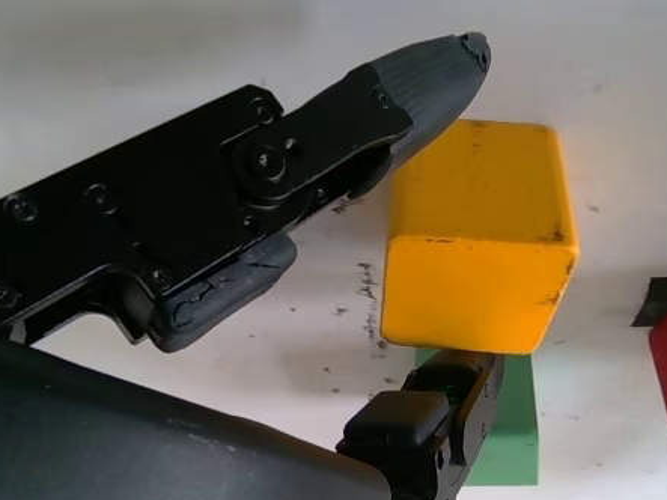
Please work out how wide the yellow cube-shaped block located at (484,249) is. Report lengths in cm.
I'd say 4.4 centimetres.

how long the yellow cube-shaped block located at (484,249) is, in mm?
That's around 64 millimetres.

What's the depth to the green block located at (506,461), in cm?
It's about 22.2 centimetres away.

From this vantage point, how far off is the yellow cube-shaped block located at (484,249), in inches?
It's about 5.5 inches away.

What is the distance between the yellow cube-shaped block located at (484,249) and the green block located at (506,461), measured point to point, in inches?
About 4.4 inches.

